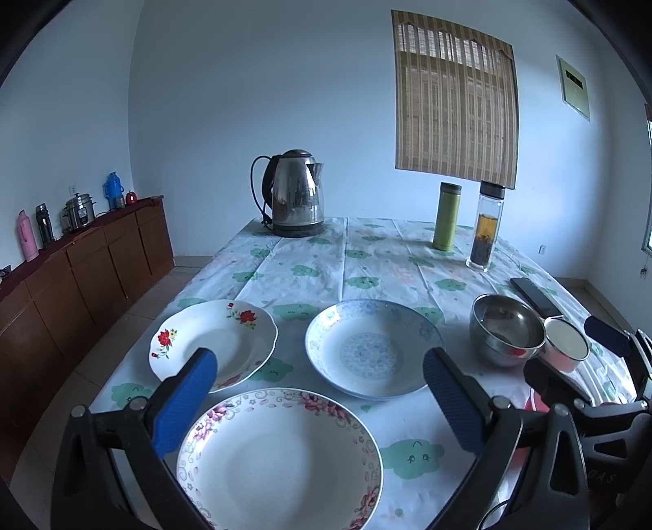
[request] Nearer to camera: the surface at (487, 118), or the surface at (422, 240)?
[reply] the surface at (422, 240)
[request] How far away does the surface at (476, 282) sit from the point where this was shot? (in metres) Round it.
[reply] 0.5 metres
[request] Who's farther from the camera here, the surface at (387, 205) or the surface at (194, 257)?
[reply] the surface at (194, 257)
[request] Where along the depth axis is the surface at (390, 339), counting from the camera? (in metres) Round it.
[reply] 0.3 metres
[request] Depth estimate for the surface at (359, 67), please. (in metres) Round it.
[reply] 1.4 metres
